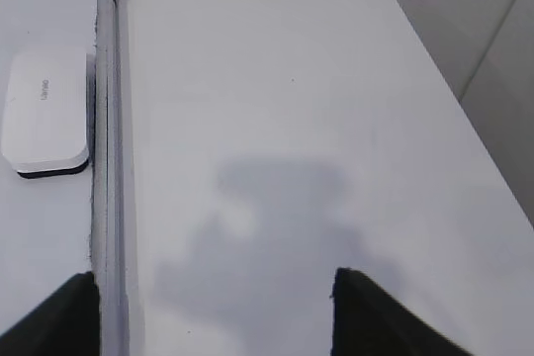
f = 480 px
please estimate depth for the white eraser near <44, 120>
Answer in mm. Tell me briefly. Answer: The white eraser near <44, 120> sits 374 mm from the camera.
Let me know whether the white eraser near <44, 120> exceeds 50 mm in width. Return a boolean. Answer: True
